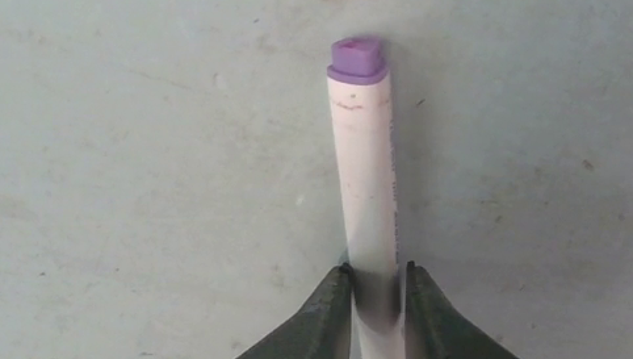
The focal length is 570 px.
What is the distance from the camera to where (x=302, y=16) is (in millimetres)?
119

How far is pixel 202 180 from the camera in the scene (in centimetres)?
13.7

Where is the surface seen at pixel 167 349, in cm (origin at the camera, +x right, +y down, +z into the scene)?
(-4.2, 4.8, 16.4)

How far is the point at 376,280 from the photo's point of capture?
14.0 cm

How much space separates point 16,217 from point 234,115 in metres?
0.059

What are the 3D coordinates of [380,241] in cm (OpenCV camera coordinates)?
(1.5, 1.5, 13.4)

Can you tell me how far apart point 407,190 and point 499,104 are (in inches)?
1.18

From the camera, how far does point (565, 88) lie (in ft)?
0.412

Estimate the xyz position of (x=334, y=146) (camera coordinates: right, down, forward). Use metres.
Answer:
(0.004, -0.007, 0.132)

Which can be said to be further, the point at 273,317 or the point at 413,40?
the point at 273,317

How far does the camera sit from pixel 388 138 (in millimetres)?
123

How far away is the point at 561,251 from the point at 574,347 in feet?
0.131

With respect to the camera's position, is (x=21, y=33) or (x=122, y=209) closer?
(x=21, y=33)

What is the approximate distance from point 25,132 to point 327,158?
0.216 feet

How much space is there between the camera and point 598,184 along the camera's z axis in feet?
0.452

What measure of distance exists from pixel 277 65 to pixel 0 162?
66 millimetres

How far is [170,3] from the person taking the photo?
11.8cm

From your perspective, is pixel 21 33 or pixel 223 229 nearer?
pixel 21 33

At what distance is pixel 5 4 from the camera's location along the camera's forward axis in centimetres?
11.8

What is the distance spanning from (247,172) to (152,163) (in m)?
0.021

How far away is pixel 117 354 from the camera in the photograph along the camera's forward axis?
0.538ft
